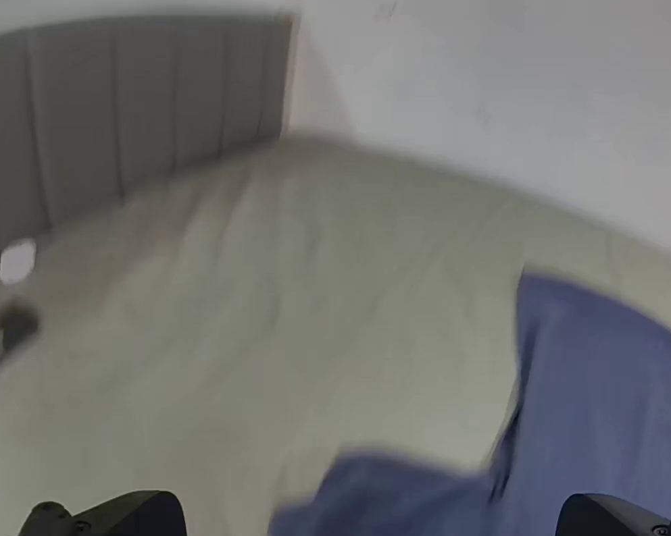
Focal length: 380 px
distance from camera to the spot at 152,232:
60.4 centimeters
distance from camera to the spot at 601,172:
88.5 centimeters
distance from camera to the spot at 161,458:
26.5 centimeters
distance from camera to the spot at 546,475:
27.8 centimeters
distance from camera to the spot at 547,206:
97.9 centimeters
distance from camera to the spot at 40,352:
33.7 centimeters
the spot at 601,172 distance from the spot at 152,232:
109.4 centimeters
